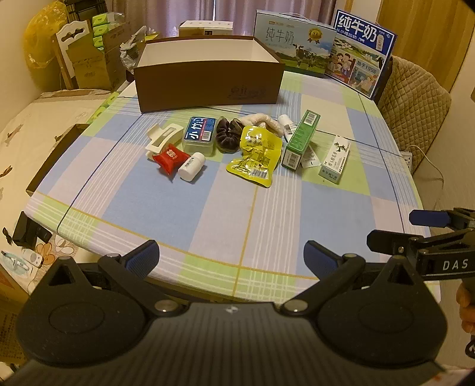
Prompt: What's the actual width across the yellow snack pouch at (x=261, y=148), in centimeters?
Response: approx. 7.2 centimeters

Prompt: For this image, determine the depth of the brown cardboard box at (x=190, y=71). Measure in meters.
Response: approx. 0.419 meters

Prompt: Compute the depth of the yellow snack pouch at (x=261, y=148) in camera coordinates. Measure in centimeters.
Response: approx. 38.2 centimeters

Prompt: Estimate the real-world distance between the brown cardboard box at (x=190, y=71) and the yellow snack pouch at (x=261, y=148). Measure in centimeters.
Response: approx. 22.9 centimeters

